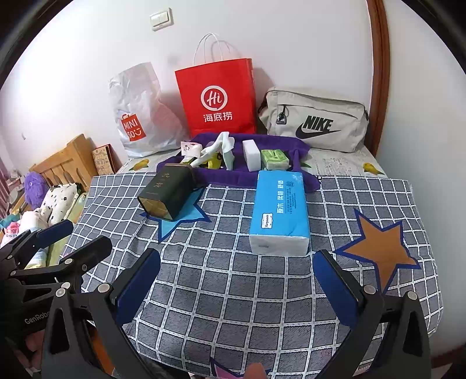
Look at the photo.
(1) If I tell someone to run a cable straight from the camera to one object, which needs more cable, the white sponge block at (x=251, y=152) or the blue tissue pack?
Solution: the white sponge block
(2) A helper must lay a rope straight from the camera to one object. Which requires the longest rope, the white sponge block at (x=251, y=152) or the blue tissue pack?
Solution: the white sponge block
